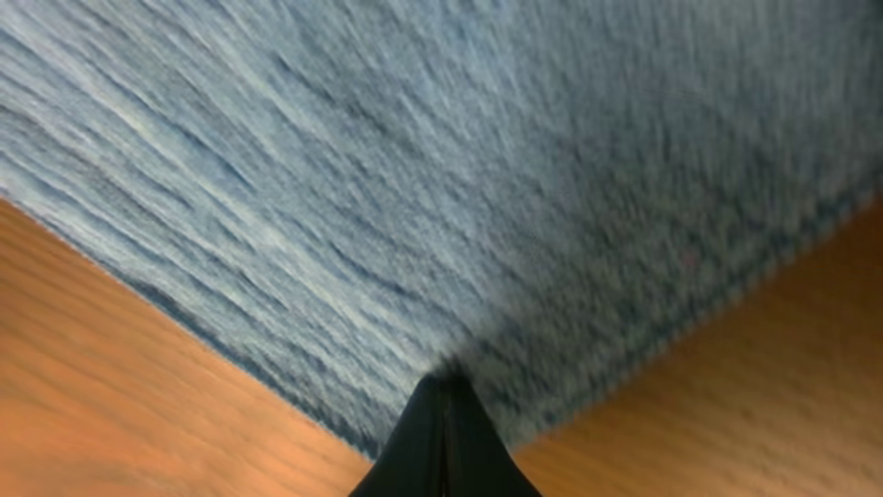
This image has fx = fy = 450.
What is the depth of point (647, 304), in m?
0.080
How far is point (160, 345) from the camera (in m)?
0.110
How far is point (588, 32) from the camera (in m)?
0.064
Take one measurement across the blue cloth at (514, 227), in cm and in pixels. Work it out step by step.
True size ~ 15.4 cm
Edge pixels: (48, 227), (832, 227)
Size in the image = 832 - 48 = 784 px
